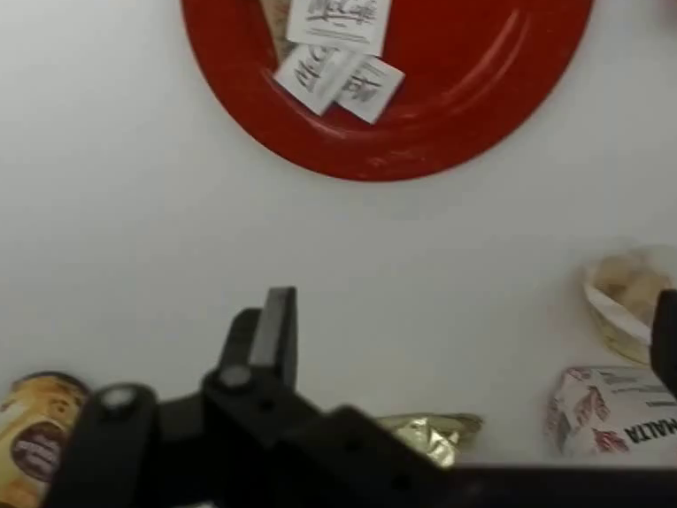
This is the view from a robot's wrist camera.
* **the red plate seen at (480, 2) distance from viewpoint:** 0.42 m
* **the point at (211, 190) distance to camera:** 0.49 m
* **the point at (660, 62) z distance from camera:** 0.45 m
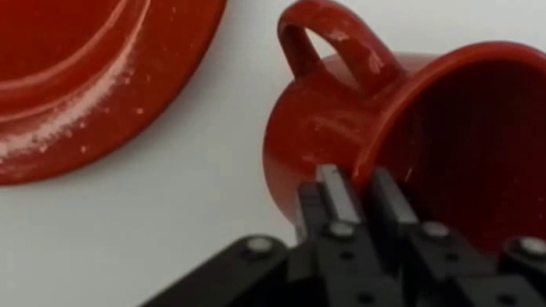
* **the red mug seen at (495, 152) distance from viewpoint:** 0.22 m
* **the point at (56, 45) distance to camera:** 0.28 m
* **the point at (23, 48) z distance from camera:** 0.28 m
